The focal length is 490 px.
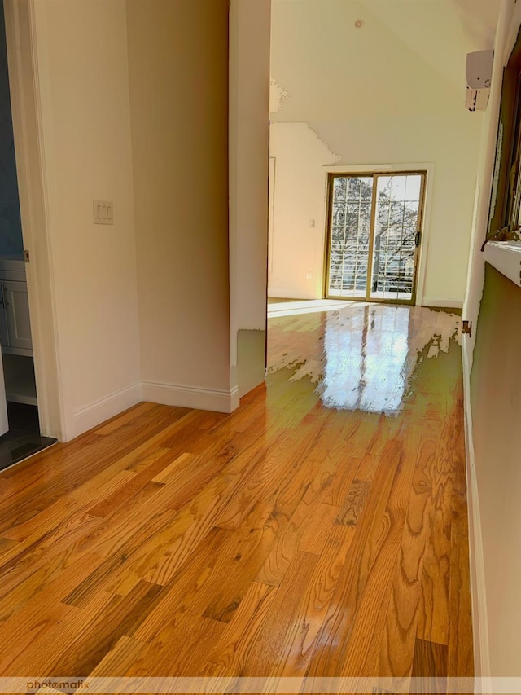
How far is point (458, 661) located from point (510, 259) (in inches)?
36.5

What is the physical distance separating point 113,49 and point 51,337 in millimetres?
1457

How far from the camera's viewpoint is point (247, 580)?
4.58ft

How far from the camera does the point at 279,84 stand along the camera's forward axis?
22.9 ft

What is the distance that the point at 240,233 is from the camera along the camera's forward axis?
108 inches

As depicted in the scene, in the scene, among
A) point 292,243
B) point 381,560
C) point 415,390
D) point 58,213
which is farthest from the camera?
point 292,243

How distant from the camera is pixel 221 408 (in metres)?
2.72

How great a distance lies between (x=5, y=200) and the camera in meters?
3.03

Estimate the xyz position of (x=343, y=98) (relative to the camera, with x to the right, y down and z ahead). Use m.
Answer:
(1.18, -3.54, 6.95)

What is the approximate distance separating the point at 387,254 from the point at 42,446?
6.21 m

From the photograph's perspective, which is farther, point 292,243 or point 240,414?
point 292,243

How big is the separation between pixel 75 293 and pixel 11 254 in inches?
41.2

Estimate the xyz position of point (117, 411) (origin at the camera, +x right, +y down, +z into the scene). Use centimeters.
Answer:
(-78, 35, 266)

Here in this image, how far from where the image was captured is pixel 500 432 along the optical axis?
3.95 feet

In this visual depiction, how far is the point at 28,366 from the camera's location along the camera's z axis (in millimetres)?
3002

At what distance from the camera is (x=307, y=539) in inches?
62.5

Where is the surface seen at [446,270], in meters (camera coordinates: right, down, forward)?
(2.67, -1.11, 7.00)

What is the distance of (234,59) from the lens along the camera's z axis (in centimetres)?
236

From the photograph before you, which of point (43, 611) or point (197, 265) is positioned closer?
point (43, 611)

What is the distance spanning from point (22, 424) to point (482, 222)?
308 cm

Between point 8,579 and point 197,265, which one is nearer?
point 8,579

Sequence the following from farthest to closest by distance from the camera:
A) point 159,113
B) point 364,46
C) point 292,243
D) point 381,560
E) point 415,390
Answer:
1. point 292,243
2. point 364,46
3. point 415,390
4. point 159,113
5. point 381,560

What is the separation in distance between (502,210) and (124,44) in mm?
2016
